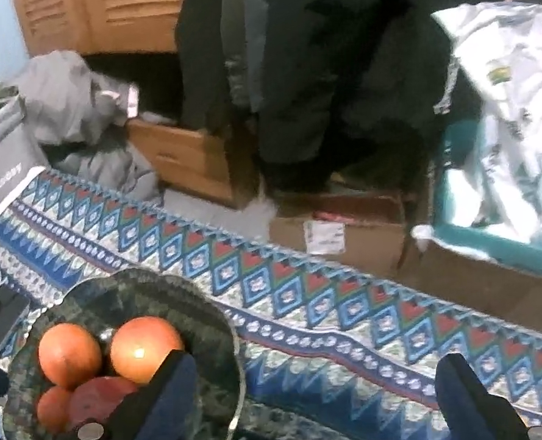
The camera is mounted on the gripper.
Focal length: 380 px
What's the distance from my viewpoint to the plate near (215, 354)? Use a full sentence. Looking through the camera, the plate near (215, 354) is about 12.4 in away.
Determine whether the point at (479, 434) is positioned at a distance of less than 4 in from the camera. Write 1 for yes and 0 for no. 1
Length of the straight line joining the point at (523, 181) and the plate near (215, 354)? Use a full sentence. distance from the point at (523, 181) to the plate near (215, 354) is roughly 18.4 in
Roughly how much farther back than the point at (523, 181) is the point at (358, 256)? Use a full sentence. The depth of the point at (358, 256) minus the depth of the point at (523, 181) comes out to 10.9 in.
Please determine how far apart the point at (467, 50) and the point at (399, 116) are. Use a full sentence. The point at (399, 116) lies at a distance from the point at (467, 50) of about 7.3 in.
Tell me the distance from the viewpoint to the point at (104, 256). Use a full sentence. From where the picture was taken, the point at (104, 256) is about 16.9 in away.
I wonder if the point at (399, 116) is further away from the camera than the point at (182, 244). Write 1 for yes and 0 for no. 1
